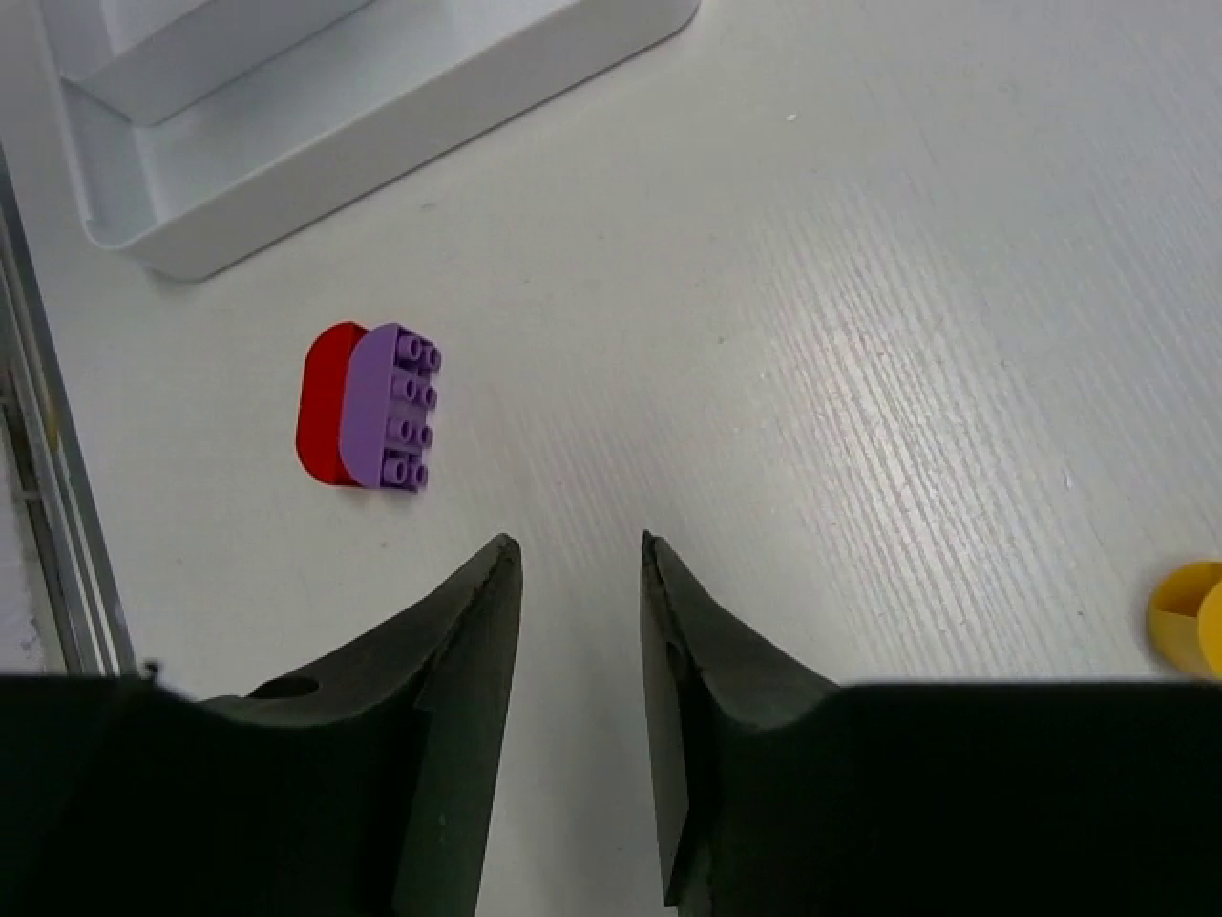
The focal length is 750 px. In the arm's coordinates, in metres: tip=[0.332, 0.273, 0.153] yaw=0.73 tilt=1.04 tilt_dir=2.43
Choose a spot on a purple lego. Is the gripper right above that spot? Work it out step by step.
Purple lego: at (388, 392)
Spot straight below the gripper: (673, 562)
Gap right in the picture ≈ -0.104 m
Gap up in the picture ≈ 0.062 m
Picture right, in the arm's axes = (cos(yaw), sin(yaw)) = (cos(0.73), sin(0.73)) = (0.745, 0.667)
Picture up, in the arm's axes = (-sin(yaw), cos(yaw)) = (-0.667, 0.745)
Move = gap right * picture right + gap up * picture up = -0.104 * (0.745, 0.667) + 0.062 * (-0.667, 0.745) = (-0.119, -0.023) m
Target = tip + move = (0.332, 0.273) + (-0.119, -0.023) = (0.213, 0.250) m
Distance to move = sqrt((-0.119)^2 + (-0.023)^2) = 0.121 m
Lined up (within 0.02 m)? 0.121 >= 0.02, so no
